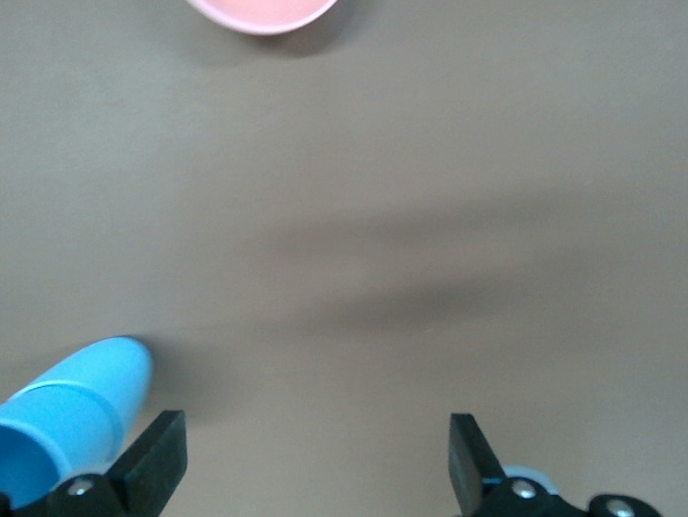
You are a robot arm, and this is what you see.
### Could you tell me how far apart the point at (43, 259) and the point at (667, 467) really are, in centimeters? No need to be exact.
67 cm

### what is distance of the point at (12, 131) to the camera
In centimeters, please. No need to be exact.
36 cm

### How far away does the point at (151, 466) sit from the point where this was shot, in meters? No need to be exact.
0.12 m

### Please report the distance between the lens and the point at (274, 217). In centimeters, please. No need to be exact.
39 cm

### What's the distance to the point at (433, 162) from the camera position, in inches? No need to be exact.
15 in

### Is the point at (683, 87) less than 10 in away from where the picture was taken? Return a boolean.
False

